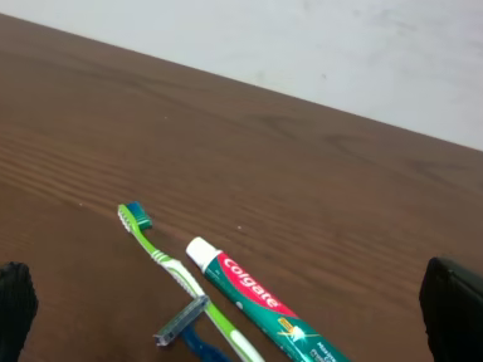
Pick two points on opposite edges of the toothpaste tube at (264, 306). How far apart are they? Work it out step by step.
Real size ≈ 2.1 cm
Opposite edges: (252, 321), (273, 297)
Size in the image = sqrt((273 - 252)^2 + (321 - 297)^2) = 32 px
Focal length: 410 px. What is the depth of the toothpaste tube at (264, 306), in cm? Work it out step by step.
Depth = focal length * real size / size in the image = 410 * 2.1 / 32 = 26.9 cm
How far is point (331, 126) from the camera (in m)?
0.565
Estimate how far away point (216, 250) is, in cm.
30.2
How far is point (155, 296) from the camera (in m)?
0.283
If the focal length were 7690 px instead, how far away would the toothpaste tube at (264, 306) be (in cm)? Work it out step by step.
Depth = focal length * real size / size in the image = 7690 * 2.1 / 32 = 504.7 cm
